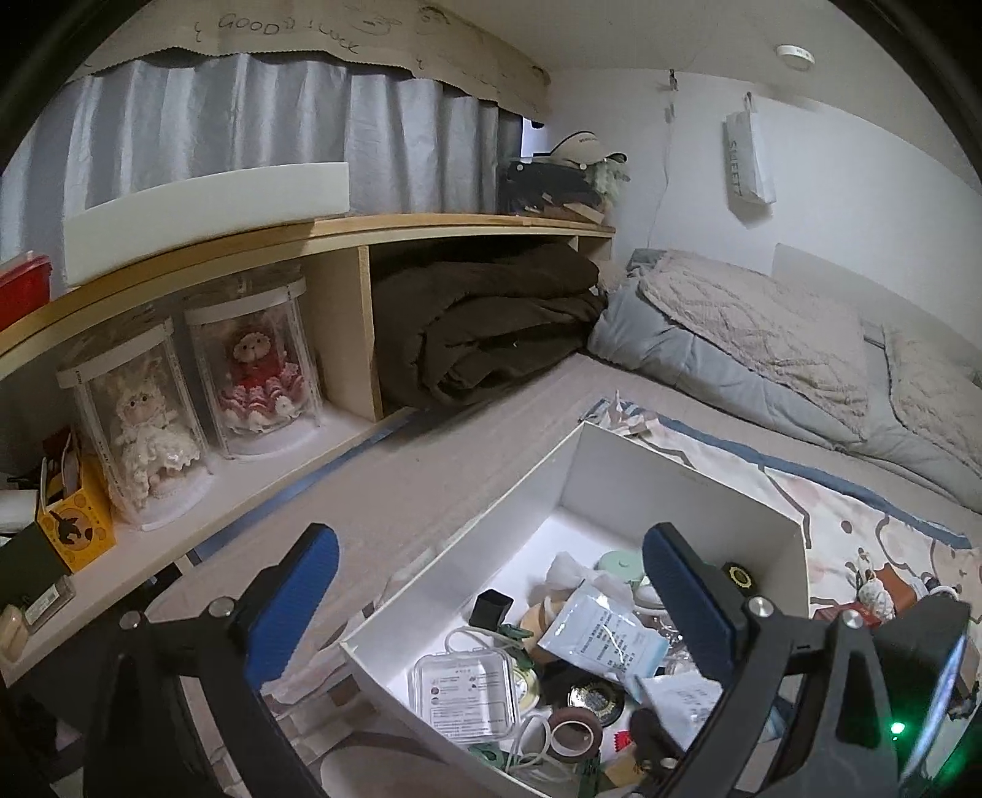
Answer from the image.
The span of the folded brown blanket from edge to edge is 0.197 meters.
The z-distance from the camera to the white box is 0.333 meters.
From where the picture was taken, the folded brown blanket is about 0.521 meters away.
